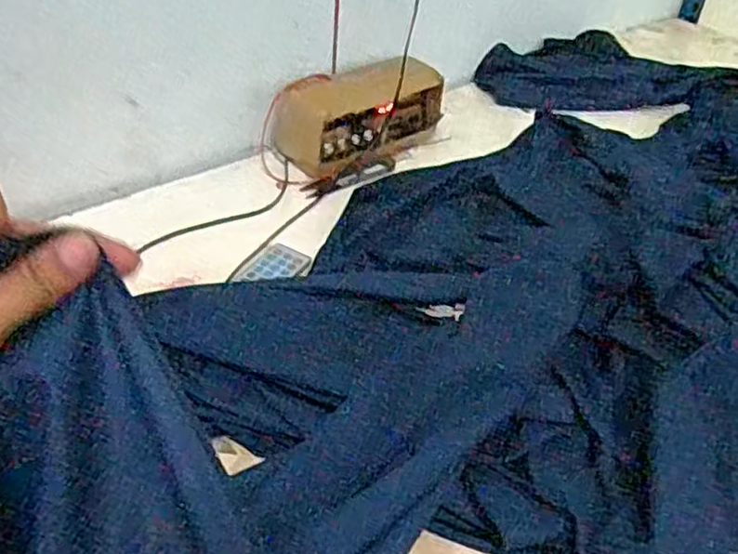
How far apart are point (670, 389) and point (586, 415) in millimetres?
64

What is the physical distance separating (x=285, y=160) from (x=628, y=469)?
46.8cm

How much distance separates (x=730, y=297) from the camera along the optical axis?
0.566 metres

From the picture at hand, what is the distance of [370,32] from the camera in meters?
0.795

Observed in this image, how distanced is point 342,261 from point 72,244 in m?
0.381

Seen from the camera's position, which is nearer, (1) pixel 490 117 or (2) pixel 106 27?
(2) pixel 106 27

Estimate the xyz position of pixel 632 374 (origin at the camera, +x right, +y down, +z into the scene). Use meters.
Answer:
(0.189, 0.070, 0.511)

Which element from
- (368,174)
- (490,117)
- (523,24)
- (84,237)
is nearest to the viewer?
(84,237)

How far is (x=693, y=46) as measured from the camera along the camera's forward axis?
3.670 feet

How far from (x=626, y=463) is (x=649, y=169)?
1.309 feet

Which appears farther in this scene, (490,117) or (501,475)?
(490,117)

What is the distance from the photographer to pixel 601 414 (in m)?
0.488

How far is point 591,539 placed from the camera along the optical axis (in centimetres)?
44.7

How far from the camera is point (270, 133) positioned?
2.506 ft

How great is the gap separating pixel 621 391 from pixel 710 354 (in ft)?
0.256

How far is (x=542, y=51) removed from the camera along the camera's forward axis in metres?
1.018

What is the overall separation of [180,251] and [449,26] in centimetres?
42.9

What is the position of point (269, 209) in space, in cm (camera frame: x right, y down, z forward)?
(-9.9, -6.7, 70.5)

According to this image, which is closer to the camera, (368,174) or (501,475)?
(501,475)

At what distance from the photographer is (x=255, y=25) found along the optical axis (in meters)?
0.706

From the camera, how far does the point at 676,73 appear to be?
3.172 feet

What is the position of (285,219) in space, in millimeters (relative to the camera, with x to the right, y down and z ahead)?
(-81, -56, 692)

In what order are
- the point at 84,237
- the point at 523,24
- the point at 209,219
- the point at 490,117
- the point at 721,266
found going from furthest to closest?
1. the point at 523,24
2. the point at 490,117
3. the point at 209,219
4. the point at 721,266
5. the point at 84,237
